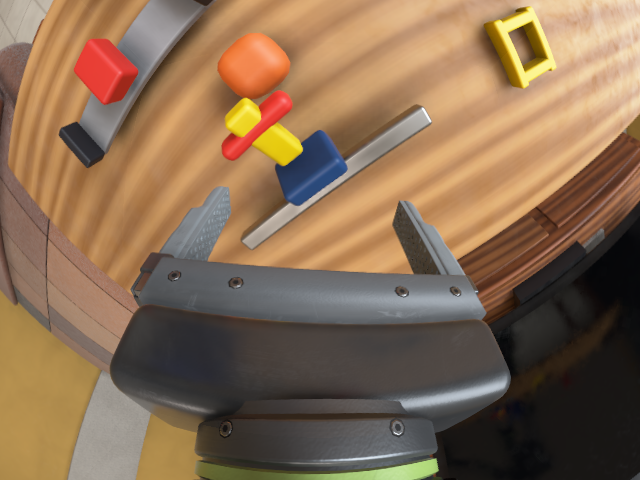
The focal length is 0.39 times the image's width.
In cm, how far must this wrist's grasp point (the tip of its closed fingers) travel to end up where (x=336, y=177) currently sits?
4.1

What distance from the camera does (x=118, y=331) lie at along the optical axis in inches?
34.49

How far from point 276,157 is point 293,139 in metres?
0.018

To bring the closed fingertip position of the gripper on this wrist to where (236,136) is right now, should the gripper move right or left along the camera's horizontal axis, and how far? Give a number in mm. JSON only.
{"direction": "left", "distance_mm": 50}

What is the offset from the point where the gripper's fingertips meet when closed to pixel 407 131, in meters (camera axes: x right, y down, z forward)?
(0.077, -0.068, 0.026)

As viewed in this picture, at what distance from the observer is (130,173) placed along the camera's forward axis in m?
0.244

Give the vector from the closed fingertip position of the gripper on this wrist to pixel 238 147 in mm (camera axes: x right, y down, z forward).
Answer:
(-49, -38, -11)

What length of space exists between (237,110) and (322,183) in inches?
3.34

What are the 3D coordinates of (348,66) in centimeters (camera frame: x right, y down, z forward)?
(2.6, -15.9, 19.1)

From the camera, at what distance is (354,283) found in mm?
76

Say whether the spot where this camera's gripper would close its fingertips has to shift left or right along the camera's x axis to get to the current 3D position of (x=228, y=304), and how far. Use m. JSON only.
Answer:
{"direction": "left", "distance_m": 0.021}

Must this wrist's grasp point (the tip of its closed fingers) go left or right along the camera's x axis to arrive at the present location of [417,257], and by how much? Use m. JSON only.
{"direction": "right", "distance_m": 0.056}

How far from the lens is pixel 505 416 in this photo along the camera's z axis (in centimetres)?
46.4

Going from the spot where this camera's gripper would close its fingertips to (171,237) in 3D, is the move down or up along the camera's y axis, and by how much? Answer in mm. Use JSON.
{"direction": "down", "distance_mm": 21}

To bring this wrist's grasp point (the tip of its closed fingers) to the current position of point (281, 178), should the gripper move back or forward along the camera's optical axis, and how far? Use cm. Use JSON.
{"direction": "forward", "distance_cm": 3.9}

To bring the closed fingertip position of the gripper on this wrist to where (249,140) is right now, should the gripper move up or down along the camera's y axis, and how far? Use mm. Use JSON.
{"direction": "up", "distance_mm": 42}

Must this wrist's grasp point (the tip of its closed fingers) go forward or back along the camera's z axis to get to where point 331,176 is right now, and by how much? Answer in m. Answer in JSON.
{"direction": "forward", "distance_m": 0.025}

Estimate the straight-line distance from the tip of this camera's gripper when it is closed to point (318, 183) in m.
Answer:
0.034

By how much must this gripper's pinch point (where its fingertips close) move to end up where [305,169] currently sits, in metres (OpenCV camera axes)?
(-0.007, -0.032, 0.027)
